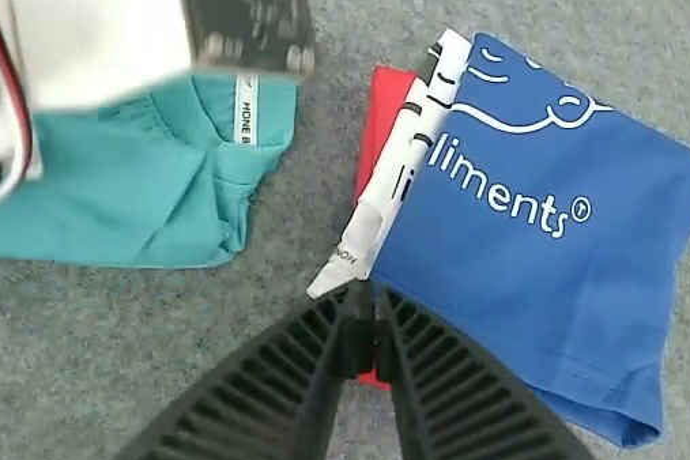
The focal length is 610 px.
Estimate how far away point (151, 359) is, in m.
0.257
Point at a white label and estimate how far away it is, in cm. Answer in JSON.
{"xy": [241, 127], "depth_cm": 27.6}
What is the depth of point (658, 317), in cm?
29.4
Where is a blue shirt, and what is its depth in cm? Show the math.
Location: (558, 208)
Endpoints: (422, 167), (670, 307)
Size in the image = √((670 − 422)² + (307 − 167)²) = 285 px
Actual size ≈ 13.8 cm
Distance from the camera = focal length × actual size / size in the image = 610 × 13.8 / 285 = 29.5 cm
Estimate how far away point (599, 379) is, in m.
0.267
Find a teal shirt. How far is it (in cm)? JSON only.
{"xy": [147, 184], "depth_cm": 24.7}
